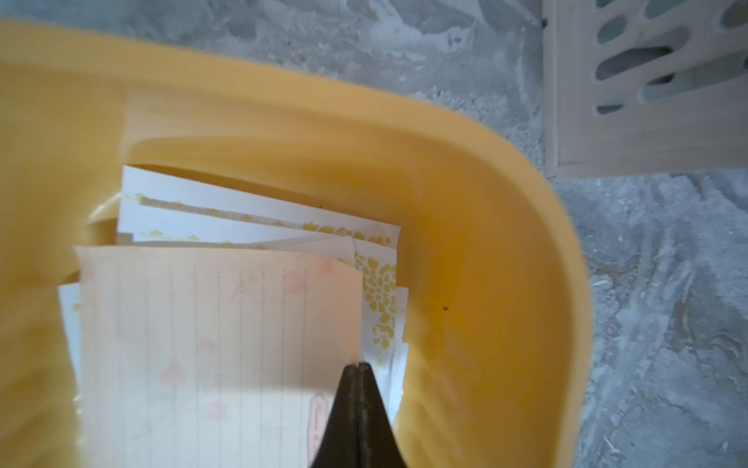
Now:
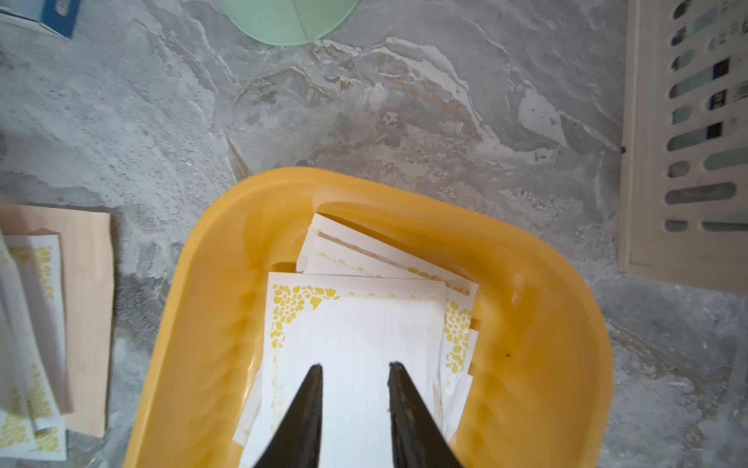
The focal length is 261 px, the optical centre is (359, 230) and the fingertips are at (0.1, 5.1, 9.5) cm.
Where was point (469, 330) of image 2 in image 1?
[395, 290]
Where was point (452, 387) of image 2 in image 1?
[386, 366]
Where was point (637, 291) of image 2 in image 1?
[564, 196]
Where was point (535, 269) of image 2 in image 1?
[471, 185]
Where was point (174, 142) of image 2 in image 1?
out of view
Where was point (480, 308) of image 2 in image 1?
[405, 258]
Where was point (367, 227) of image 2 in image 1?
[224, 174]
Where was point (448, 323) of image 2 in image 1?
[368, 287]
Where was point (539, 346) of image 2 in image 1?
[482, 292]
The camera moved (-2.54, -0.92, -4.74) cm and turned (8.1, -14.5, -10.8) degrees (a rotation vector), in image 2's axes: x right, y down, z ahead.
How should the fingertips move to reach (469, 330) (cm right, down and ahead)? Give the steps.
Same point in image 1: (395, 290)
Lens distortion: small, but non-square pixels can throw off triangulation
Depth ≈ 14.7 cm
Right of the camera ≈ 6.2 cm
Down from the camera ≈ 5.2 cm
Offset = (right, down, depth) - fingertips = (6.2, 5.2, 14.7) - (0.1, 5.1, 9.5) = (6.1, 0.1, 5.2) cm
Between the fingers? no
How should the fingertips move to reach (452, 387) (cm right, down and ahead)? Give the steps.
Same point in image 1: (386, 366)
Lens distortion: small
With the camera's turn undone = (386, 366) rotated by (-8.1, 14.5, 10.8) degrees = (427, 436)
Disparity in y = 436 - 387 = 49 px
Pixels from centre = 436 - 230 = 206 px
Depth = (focal length * move down - pixels from centre * move ahead) / disparity = (261 * (-0.92) - 206 * (-4.74)) / 49 = (-240.12 - (-976.44)) / 49 = 736.32 / 49 = 15.0 cm
Right of the camera ≈ 5.4 cm
Down from the camera ≈ 8.4 cm
Offset = (right, down, depth) - fingertips = (5.4, 8.4, 15.0) - (0.1, 5.1, 9.5) = (5.3, 3.3, 5.5) cm
Between the fingers? no
